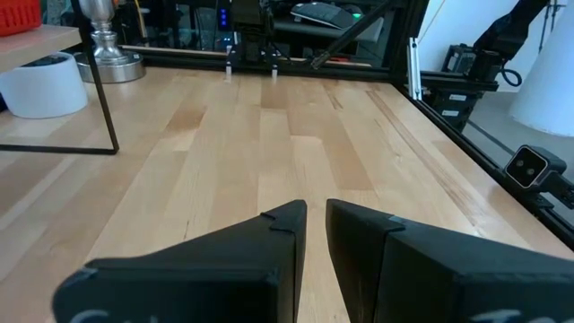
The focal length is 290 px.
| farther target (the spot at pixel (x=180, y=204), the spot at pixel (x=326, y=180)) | the spot at pixel (x=326, y=180) |
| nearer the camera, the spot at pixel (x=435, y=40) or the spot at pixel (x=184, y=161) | the spot at pixel (x=184, y=161) |
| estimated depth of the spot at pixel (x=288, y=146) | 43 centimetres |
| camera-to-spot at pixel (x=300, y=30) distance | 91 centimetres |
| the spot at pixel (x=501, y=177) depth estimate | 41 centimetres |
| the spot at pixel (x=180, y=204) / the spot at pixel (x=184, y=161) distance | 8 centimetres |
